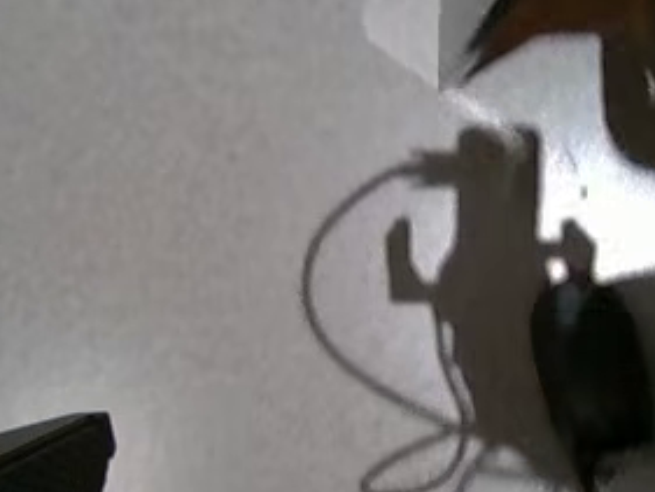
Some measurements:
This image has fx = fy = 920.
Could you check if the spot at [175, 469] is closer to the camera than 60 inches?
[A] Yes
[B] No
A
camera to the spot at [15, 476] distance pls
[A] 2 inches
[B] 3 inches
B
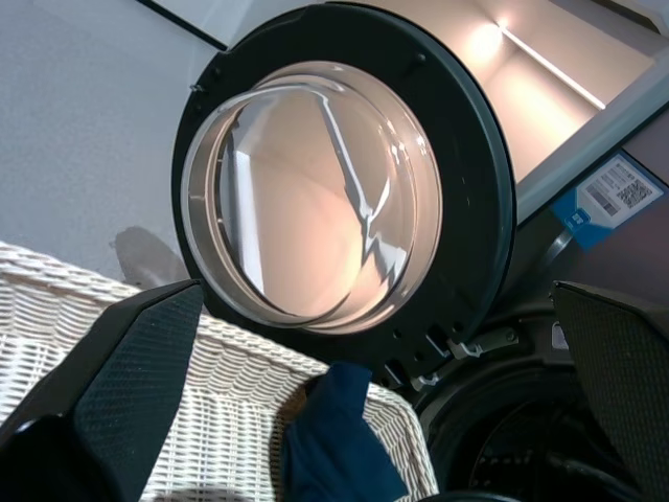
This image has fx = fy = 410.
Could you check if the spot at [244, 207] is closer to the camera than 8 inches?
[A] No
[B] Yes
A
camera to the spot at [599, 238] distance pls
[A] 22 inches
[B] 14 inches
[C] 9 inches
B
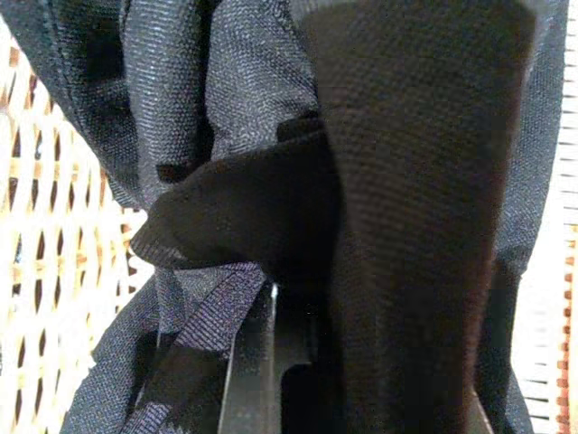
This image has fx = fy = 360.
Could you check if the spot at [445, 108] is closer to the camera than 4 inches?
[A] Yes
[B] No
A
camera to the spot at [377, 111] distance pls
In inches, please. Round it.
2 inches
